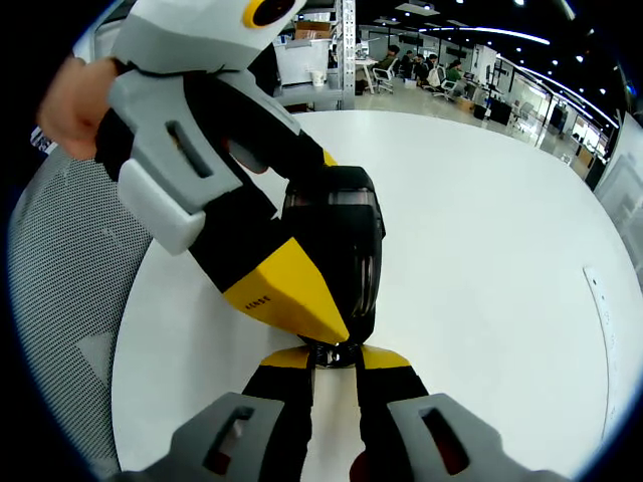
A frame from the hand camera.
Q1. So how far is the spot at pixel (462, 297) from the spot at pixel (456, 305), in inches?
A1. About 0.4 in.

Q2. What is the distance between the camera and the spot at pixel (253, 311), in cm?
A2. About 6.6 cm from the camera.

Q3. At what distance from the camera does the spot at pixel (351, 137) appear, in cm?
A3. The depth is 30.9 cm.

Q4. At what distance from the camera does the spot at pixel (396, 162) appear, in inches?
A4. 10.1 in.

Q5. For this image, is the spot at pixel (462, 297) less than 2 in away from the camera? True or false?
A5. False

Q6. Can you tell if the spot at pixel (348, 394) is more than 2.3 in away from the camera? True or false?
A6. True

